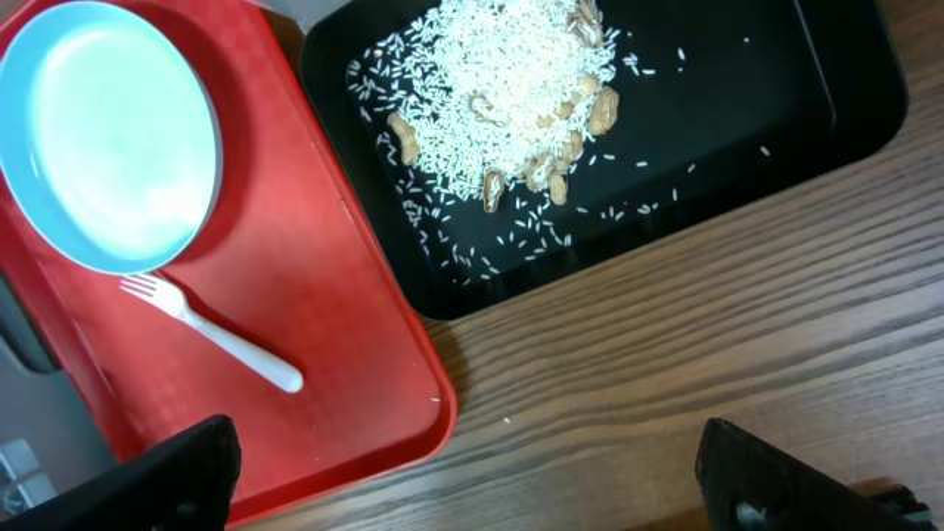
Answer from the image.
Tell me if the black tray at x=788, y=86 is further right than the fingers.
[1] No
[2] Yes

[2] Yes

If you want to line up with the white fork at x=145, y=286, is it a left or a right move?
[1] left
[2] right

[1] left

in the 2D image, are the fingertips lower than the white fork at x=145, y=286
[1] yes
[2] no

[1] yes

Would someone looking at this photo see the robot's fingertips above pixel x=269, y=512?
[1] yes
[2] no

[1] yes

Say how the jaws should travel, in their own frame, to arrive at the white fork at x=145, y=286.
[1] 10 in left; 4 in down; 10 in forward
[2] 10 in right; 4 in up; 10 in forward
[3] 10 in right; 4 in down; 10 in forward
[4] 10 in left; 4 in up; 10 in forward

[1] 10 in left; 4 in down; 10 in forward

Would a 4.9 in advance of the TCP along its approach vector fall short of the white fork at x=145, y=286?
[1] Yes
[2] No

[1] Yes

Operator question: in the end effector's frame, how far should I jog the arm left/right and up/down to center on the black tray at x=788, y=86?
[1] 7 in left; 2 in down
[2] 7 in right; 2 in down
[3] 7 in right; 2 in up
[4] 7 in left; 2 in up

[3] 7 in right; 2 in up

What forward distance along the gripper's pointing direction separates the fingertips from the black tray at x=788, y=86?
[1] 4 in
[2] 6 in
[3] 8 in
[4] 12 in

[3] 8 in

